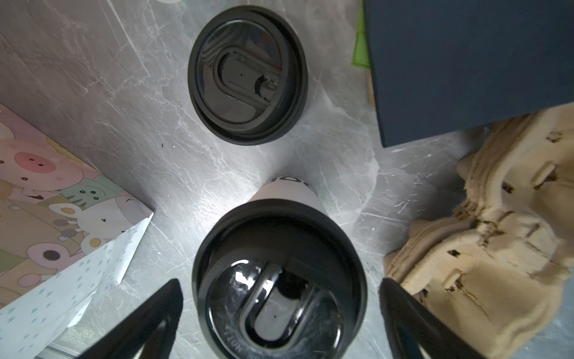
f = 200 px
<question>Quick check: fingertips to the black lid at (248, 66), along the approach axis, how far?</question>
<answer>roughly 0.085 meters</answer>
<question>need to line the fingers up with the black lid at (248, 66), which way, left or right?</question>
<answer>left</answer>
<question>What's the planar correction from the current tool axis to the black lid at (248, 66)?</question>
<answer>left by 0.019 meters, up by 0.087 meters</answer>
